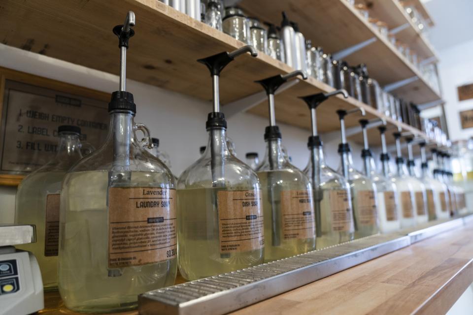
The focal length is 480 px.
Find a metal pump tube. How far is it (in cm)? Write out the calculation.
Location: (121, 127)
Edge pixels: (115, 274), (129, 13)
Size in pixels = sqrt((129 - 115)^2 + (274 - 13)^2) = 261 px
True size ≈ 41.3 cm
Distance = focal length * true size / size in pixels = 480 * 41.3 / 261 = 76.0 cm
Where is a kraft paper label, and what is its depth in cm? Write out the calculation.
Location: (141, 225)
Edge pixels: (135, 265), (148, 187)
Size in pixels = sqrt((148 - 135)^2 + (265 - 187)^2) = 79 px
True size ≈ 11.4 cm
Distance = focal length * true size / size in pixels = 480 * 11.4 / 79 = 69.3 cm
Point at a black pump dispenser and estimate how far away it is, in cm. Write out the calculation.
Location: (317, 150)
Edge pixels: (317, 235), (319, 93)
Size in pixels = sqrt((319 - 317)^2 + (235 - 93)^2) = 142 px
True size ≈ 35.1 cm
Distance = focal length * true size / size in pixels = 480 * 35.1 / 142 = 118.6 cm
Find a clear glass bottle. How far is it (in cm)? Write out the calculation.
Location: (219, 199)
Edge pixels: (217, 274), (224, 51)
Size in pixels = sqrt((224 - 217)^2 + (274 - 51)^2) = 223 px
True size ≈ 39.4 cm
Distance = focal length * true size / size in pixels = 480 * 39.4 / 223 = 84.8 cm
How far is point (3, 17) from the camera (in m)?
0.81
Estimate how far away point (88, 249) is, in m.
0.69
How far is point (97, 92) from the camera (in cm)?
101.2
